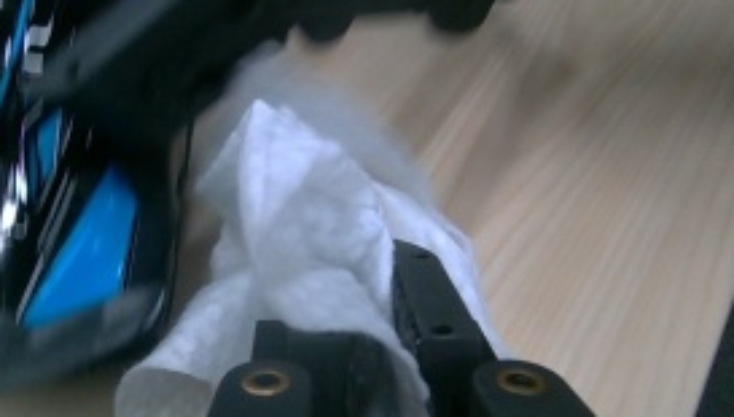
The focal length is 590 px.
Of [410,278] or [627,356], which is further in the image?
[627,356]

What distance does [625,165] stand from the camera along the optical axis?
7.34 inches

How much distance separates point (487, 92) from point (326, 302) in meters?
0.13

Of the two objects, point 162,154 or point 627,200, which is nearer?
point 162,154

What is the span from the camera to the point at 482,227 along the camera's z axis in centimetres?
16.0

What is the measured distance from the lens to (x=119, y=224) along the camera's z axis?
0.10 meters

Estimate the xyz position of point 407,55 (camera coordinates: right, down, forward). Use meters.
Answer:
(0.012, -0.047, 0.187)

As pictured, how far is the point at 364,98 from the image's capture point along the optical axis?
17.3 cm

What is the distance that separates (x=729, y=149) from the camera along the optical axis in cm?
20.2

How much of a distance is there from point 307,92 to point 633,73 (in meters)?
0.11

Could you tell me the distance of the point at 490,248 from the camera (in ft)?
0.52

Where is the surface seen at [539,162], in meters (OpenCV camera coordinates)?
(0.049, -0.013, 0.178)

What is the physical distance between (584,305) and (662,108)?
0.09m

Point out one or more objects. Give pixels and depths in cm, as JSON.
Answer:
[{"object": "white wipe", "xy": [299, 240], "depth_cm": 8.1}]

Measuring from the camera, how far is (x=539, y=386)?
6.6cm

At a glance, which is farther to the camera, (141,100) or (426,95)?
(426,95)

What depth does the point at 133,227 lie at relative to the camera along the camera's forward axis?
4.03 inches

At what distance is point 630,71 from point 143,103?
172 mm
